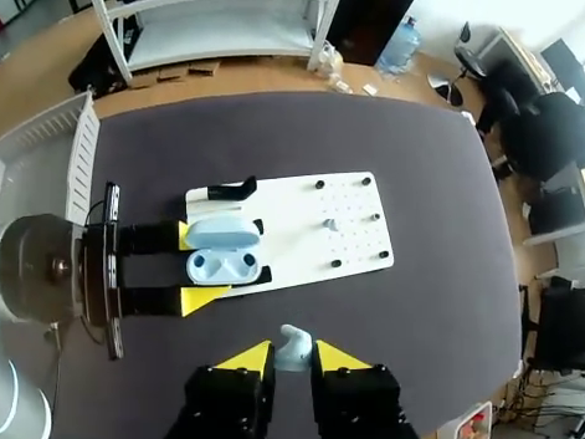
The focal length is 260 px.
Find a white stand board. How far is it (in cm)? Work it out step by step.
Pixel: (301, 249)
Endpoints: (280, 179), (298, 285)
Span in the image = sqrt((298 - 280)^2 + (285 - 179)^2) = 108 px
Real span: about 15.7 cm
Distance = focal length * real span / span in the image = 260 * 15.7 / 108 = 37.8 cm
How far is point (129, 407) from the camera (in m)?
0.28
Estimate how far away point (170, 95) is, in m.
1.15
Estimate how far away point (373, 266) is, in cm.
38.9
